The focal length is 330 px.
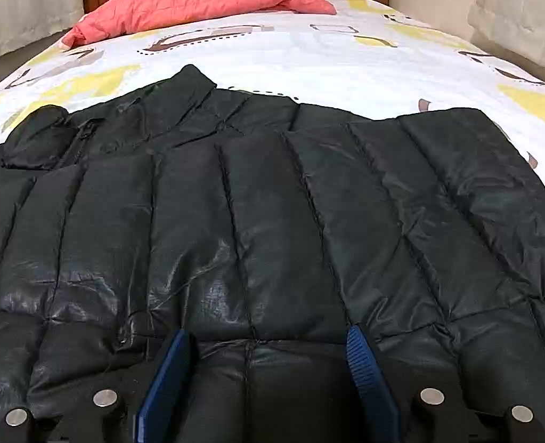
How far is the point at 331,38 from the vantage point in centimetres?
54.6

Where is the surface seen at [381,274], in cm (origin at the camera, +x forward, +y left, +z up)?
(13.0, -4.6, -2.1)

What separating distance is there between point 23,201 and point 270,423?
200 mm

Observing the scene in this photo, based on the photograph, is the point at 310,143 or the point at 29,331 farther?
the point at 310,143

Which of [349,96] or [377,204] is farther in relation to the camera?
[349,96]

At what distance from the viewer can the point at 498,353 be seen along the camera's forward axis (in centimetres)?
9.7

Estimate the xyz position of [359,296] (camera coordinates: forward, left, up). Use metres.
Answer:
(0.123, -0.034, -0.029)

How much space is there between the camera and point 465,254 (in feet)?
0.437

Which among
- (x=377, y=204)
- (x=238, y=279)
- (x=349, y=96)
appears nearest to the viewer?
(x=238, y=279)

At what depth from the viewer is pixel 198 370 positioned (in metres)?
0.102

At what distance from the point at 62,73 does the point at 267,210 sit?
25.24 inches

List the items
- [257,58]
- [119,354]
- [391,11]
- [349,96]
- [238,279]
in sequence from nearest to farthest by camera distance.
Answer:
1. [119,354]
2. [238,279]
3. [349,96]
4. [257,58]
5. [391,11]

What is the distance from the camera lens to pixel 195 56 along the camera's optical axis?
1.479 ft

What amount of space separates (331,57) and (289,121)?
27.6cm

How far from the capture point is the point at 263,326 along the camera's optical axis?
0.114m

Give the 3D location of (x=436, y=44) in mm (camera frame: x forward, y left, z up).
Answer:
(622, -382, 427)

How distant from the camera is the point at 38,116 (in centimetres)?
24.2

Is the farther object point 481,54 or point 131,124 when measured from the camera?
point 481,54

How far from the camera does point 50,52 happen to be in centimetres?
84.4

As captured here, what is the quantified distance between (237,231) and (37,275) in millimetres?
103

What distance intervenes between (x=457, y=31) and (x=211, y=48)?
31.37 inches

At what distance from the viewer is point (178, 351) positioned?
9.6cm

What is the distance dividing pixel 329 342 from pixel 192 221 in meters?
0.084
